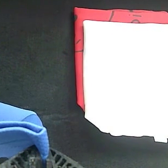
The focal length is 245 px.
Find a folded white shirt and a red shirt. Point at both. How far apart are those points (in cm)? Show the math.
Folded white shirt: pixel (150, 79), depth ~ 29.7 cm
Red shirt: pixel (79, 52), depth ~ 31.3 cm
Difference across the image ~ 9.1 cm
Depth difference = 31.3 - 29.7 = 1.6 cm
Total distance = sqrt(difference across the image**2 + depth difference**2) = sqrt(9.1**2 + 1.6**2) = 9.2 cm
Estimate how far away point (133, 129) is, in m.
0.287
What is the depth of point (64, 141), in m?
0.318
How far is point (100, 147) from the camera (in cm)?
32.5
